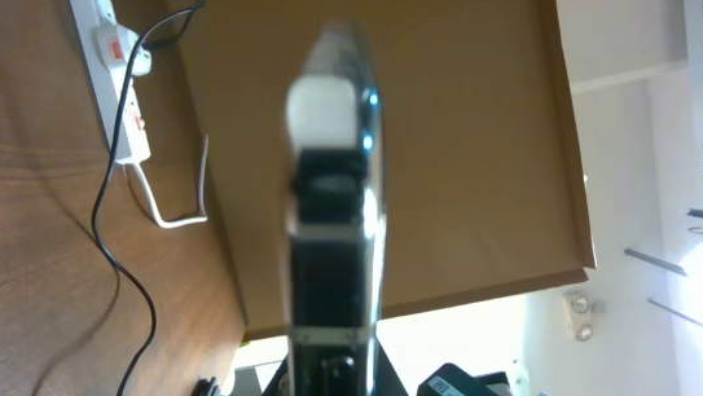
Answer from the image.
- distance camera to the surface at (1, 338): 11.0 inches
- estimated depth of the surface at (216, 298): 30.7 inches
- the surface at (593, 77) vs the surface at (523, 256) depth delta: 47.9 inches
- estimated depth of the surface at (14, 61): 14.1 inches
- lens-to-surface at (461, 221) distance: 36.1 inches
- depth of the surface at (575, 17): 83.0 inches
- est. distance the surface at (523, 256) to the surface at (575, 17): 68.1 inches
